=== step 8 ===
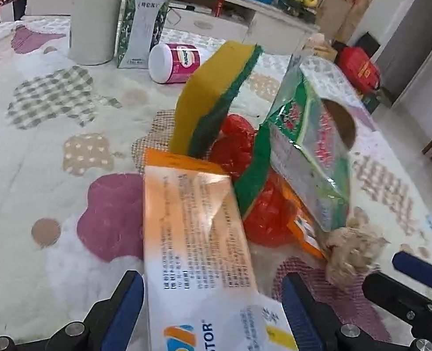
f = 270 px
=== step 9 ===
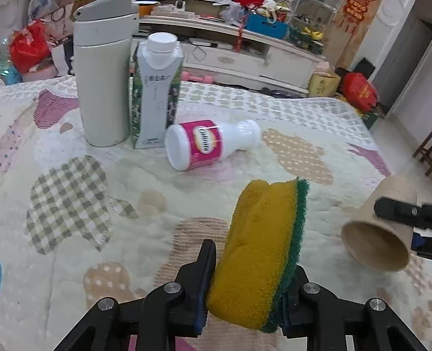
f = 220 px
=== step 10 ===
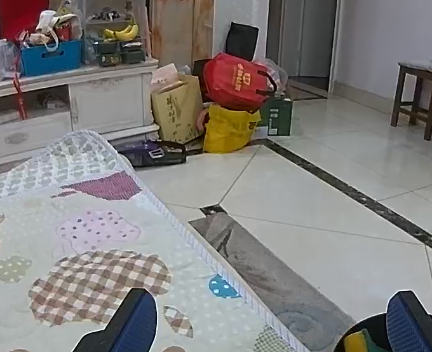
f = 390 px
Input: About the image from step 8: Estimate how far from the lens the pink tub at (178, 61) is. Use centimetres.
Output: Estimated at 29.6 cm.
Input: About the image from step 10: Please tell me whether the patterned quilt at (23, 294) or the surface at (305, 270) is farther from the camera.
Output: I think the surface at (305, 270).
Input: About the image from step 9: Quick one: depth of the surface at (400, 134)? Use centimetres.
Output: The camera is 233.7 cm from the surface at (400, 134).
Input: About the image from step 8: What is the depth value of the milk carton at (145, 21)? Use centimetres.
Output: The milk carton at (145, 21) sits about 28.3 cm away.
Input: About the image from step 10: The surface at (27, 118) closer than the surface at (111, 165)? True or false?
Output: false
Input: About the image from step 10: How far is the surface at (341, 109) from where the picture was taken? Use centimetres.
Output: That's 305.4 cm.
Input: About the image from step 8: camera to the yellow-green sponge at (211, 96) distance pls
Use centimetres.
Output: Close to 15.6 cm.
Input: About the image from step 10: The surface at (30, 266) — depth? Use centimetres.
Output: Close to 36.7 cm.
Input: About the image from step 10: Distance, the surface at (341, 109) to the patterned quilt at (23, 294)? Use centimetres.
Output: My estimate is 305.0 cm.
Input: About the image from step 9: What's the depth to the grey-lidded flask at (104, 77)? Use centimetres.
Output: The camera is 19.1 cm from the grey-lidded flask at (104, 77).
